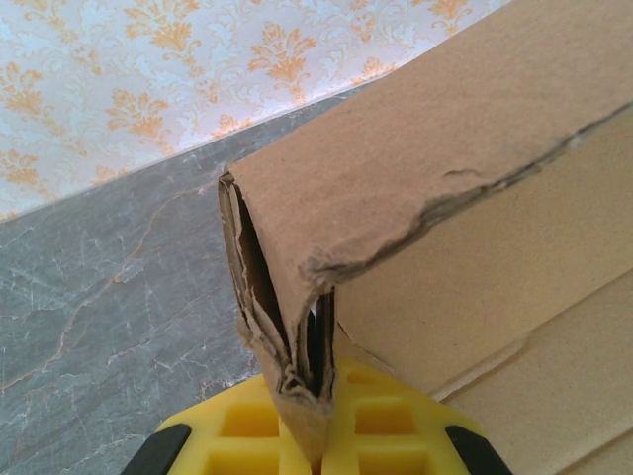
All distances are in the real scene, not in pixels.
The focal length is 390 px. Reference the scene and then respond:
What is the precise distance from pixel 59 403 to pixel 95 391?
0.095 feet

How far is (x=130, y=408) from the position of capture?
0.24m

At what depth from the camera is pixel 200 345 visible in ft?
0.82

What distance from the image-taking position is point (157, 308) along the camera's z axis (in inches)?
10.92

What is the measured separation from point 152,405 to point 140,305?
75mm

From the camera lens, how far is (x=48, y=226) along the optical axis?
36.9 cm

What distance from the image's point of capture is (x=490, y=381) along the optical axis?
0.19m

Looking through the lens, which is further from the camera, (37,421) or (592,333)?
(37,421)

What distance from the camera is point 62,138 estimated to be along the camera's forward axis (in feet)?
1.17

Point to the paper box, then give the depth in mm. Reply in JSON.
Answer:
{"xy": [465, 179], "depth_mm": 58}

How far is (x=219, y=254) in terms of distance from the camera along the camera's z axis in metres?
0.28

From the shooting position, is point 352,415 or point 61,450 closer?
point 352,415

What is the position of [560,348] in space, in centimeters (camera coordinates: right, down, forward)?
(12.0, 5.3, 18.6)

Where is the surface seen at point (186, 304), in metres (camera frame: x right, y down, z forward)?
(-0.088, 0.046, 0.271)

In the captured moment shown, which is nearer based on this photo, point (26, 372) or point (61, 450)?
point (61, 450)

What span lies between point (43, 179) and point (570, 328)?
459 millimetres

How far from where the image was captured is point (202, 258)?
0.29m

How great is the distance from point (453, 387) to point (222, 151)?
260 mm
